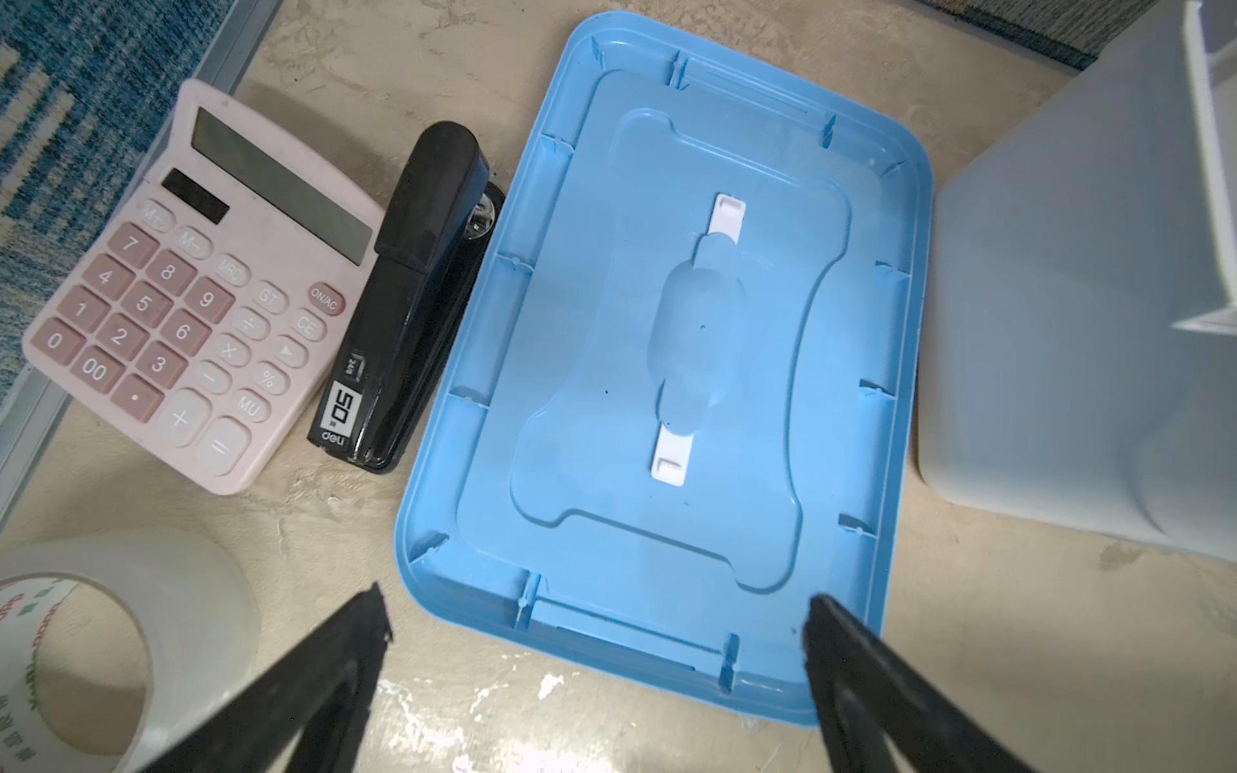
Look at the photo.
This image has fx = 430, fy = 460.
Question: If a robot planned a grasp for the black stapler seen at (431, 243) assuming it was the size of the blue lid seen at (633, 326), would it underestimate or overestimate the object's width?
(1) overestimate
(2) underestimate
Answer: 1

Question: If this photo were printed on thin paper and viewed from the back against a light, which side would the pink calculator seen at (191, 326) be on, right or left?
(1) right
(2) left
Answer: 1

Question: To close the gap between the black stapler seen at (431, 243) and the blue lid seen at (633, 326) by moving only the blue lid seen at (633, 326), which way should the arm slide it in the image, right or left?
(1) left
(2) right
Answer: 1

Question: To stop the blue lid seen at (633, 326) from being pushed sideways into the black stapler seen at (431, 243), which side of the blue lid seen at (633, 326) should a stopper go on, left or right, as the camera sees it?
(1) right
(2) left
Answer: 2

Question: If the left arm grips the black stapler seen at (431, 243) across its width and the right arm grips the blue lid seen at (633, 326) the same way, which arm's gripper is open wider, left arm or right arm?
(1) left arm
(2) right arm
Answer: 2

